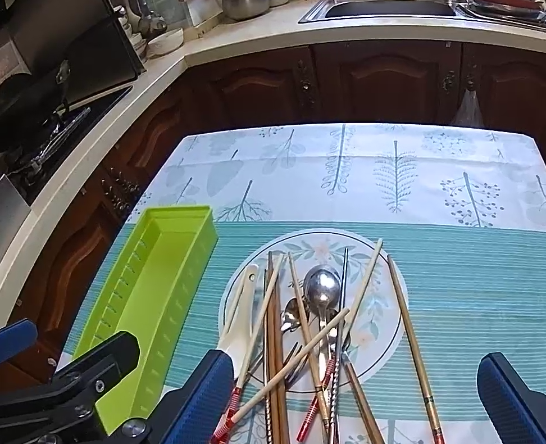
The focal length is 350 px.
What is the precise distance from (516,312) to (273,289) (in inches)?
10.13

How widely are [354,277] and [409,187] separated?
0.522 ft

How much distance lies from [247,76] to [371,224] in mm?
640

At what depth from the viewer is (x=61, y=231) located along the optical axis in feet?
1.782

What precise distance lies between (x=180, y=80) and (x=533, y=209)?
2.827 feet

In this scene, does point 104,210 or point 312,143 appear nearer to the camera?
point 312,143

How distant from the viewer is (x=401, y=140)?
51.0 centimetres

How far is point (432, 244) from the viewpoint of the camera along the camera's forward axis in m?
0.363

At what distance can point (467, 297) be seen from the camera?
0.306m

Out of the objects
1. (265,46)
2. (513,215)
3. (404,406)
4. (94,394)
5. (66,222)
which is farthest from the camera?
(265,46)

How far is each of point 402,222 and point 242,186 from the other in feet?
0.799

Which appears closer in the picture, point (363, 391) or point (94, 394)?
point (94, 394)

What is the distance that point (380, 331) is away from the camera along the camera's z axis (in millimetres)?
311

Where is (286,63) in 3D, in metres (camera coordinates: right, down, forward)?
(0.015, -0.402, 0.817)

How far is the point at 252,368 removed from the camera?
319mm

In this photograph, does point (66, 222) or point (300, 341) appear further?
point (66, 222)

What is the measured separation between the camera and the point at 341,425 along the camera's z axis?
0.852 feet

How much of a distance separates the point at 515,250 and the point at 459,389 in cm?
18.3

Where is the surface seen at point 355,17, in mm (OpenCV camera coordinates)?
(174, -525, 751)

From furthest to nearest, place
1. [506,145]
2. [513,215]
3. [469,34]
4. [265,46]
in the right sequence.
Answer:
1. [265,46]
2. [469,34]
3. [506,145]
4. [513,215]

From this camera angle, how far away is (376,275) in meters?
0.356

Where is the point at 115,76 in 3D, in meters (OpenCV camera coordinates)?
(-0.463, -0.413, 0.849)

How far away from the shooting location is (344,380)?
287mm
